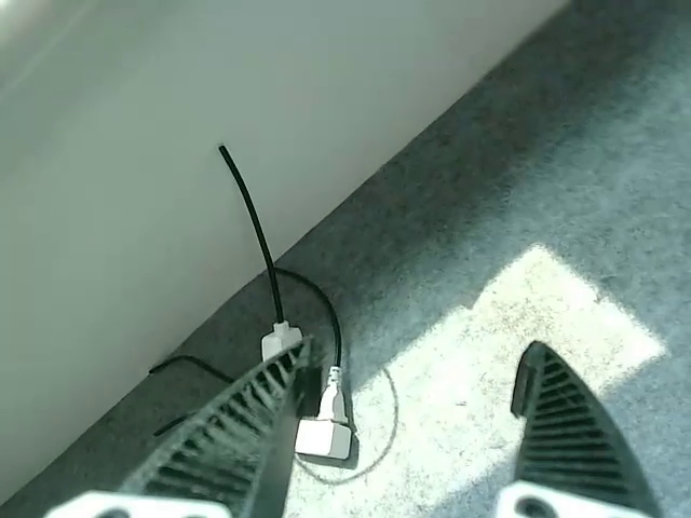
For the spot at pixel (91,350) versus the spot at pixel (585,142), the deeper object is the spot at pixel (91,350).
Of the spot at pixel (270,307) and the spot at pixel (276,390), the more distant from the viewpoint is the spot at pixel (270,307).
The range from the camera to the spot at pixel (168,418) is 16.9 inches.
